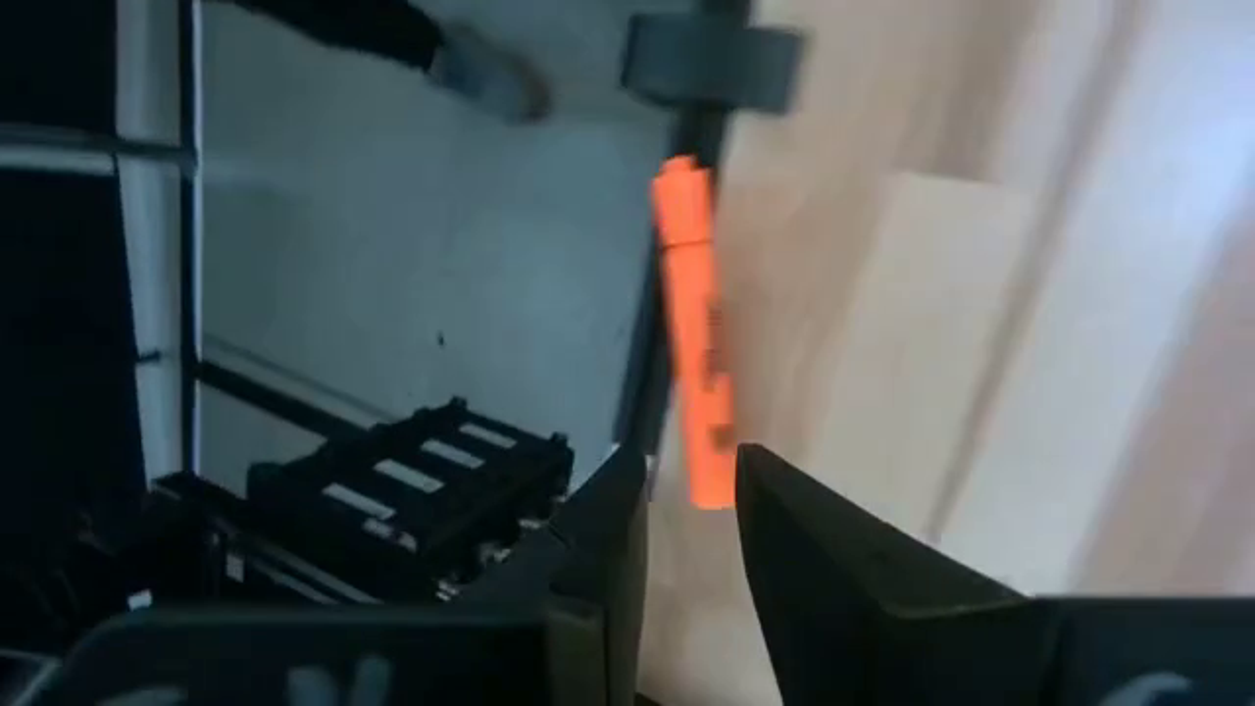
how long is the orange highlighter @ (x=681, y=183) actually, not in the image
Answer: roughly 0.123 metres
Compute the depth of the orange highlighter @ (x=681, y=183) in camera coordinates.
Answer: roughly 0.212 metres
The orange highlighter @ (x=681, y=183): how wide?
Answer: roughly 0.017 metres
